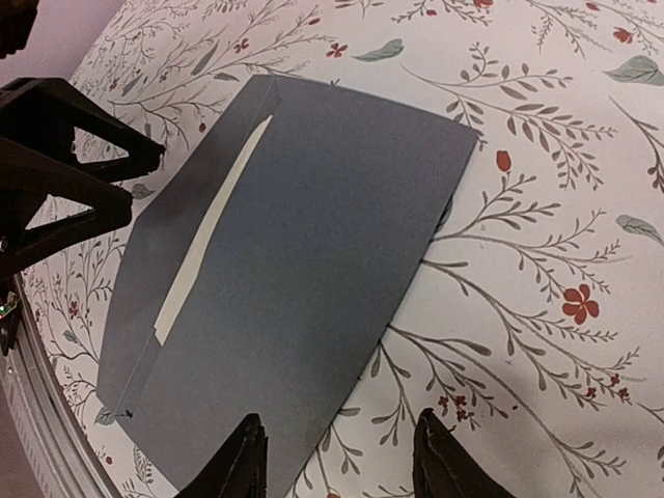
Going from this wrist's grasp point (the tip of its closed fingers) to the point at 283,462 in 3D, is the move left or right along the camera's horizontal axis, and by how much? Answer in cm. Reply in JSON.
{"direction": "left", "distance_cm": 2.3}

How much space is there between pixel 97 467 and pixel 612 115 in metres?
0.365

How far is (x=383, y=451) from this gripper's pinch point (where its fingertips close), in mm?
39

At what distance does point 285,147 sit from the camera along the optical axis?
17.2 centimetres

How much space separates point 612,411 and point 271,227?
0.162 m

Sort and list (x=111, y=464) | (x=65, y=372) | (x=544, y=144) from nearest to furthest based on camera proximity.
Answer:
(x=544, y=144) < (x=111, y=464) < (x=65, y=372)

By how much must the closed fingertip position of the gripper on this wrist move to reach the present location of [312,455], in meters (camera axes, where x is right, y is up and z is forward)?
(-0.010, -0.033, 0.034)

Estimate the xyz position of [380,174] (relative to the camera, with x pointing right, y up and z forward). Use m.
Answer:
(0.020, 0.031, 0.147)

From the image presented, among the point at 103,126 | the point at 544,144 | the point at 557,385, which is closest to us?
the point at 557,385

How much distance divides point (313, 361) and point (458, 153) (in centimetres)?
10.3

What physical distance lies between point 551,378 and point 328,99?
0.523ft

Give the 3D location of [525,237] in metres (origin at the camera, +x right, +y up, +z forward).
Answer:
(0.070, 0.004, 0.117)

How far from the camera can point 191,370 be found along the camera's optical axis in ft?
0.533

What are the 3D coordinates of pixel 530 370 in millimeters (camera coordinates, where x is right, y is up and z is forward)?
(69, -43, 105)

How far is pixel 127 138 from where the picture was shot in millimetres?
149

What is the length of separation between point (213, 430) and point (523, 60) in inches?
8.99

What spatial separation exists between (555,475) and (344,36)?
0.759 ft

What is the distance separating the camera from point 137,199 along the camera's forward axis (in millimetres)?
218

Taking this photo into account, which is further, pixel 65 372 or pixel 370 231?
pixel 65 372

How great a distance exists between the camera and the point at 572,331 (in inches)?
4.01

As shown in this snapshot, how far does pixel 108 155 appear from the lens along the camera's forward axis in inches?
10.19

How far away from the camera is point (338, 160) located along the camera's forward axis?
158mm

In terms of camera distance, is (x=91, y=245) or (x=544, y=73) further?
(x=91, y=245)

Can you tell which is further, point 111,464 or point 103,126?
point 111,464

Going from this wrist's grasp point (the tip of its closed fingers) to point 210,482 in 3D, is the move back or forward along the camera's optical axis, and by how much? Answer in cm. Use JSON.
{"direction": "back", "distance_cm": 3.4}

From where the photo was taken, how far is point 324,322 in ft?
0.462

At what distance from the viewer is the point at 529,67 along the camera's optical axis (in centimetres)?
13.0
